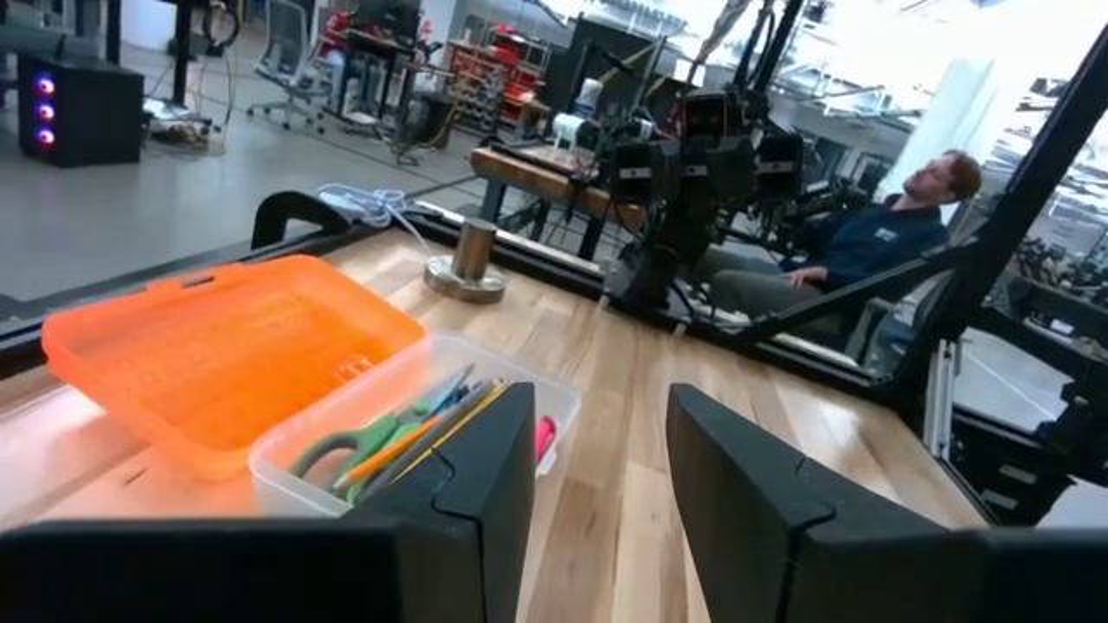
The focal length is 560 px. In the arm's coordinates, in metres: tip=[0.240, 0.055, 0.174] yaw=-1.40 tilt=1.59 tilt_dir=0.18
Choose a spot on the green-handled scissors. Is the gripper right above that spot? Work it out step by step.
Green-handled scissors: at (364, 440)
Going straight down, the gripper lands: below the image
Error right in the image ~ -0.086 m
Error up in the image ~ 0.195 m
Image right, in the arm's axes = (cos(yaw), sin(yaw)) = (cos(-1.40), sin(-1.40)) = (0.170, -0.985)
Image up, in the arm's axes = (-sin(yaw), cos(yaw)) = (0.985, 0.170)
Move = error right * image right + error up * image up = -0.086 * (0.170, -0.985) + 0.195 * (0.985, 0.170) = (0.177, 0.118) m
Goal = tip + move = (0.240, 0.055) + (0.177, 0.118) = (0.417, 0.173) m
Distance to move = sqrt(0.177**2 + 0.118**2) = 0.213 m
Lined up (within 0.02 m)? 0.213 >= 0.02, so no
